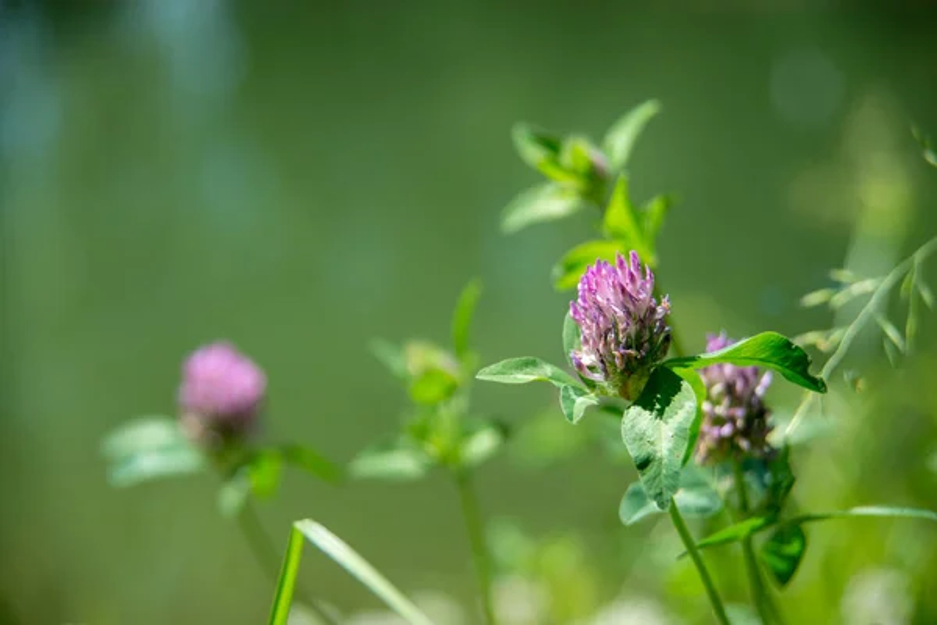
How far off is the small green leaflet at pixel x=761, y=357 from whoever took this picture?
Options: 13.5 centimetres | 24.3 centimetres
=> 24.3 centimetres
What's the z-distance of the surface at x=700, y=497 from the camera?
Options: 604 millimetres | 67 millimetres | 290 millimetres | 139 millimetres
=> 290 millimetres
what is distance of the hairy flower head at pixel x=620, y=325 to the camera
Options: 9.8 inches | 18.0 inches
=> 9.8 inches
